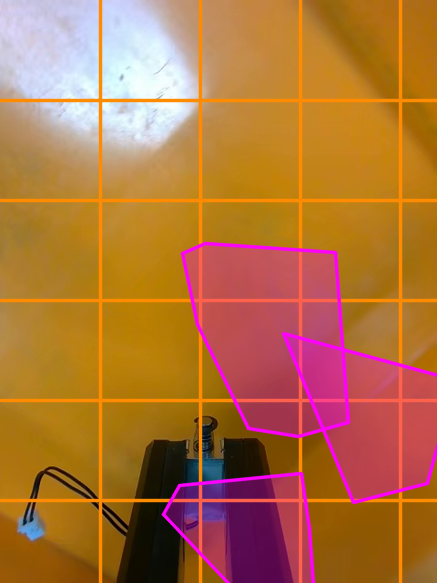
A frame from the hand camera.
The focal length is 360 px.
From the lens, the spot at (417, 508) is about 13.2 centimetres away.
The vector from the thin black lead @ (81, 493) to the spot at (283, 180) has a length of 18.5 centimetres.
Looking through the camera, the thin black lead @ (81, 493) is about 18.5 centimetres away.
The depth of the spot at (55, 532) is 19.0 centimetres.
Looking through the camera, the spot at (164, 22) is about 13.4 centimetres away.
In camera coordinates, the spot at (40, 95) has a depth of 13.7 centimetres.
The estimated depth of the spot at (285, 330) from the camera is 17.0 centimetres.
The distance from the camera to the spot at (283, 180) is 15.2 centimetres.
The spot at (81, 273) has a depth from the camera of 15.6 centimetres.
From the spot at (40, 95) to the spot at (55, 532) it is 21.5 centimetres.
